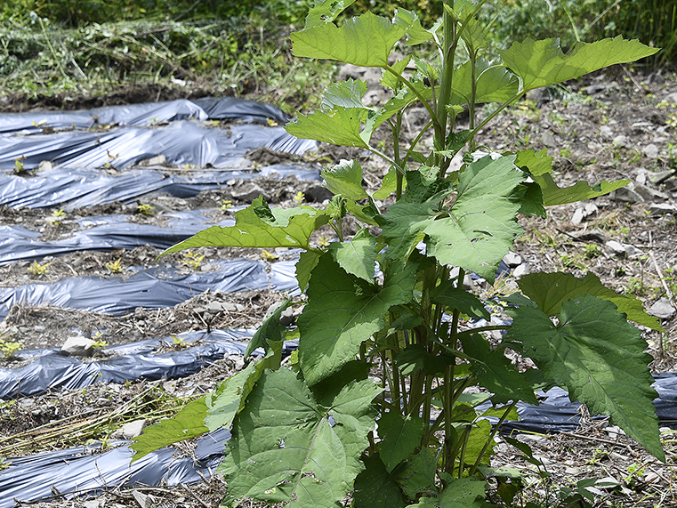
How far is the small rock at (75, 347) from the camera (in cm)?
280.7
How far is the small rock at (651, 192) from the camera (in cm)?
411.7
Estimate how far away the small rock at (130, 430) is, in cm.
236.3
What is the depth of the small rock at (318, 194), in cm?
433.2
